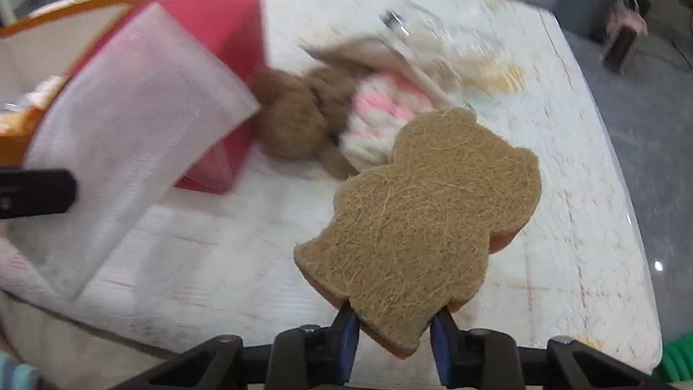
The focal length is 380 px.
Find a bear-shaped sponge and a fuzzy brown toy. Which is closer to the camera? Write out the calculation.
Bear-shaped sponge: at (422, 226), depth ≈ 13.8 cm
Fuzzy brown toy: at (299, 113), depth ≈ 27.1 cm
Compare the depths: 13.8 < 27.1
Answer: bear-shaped sponge
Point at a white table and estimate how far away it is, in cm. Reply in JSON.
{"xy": [580, 211], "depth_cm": 31.4}
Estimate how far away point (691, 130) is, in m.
1.144
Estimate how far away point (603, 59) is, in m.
1.234
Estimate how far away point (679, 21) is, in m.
1.541
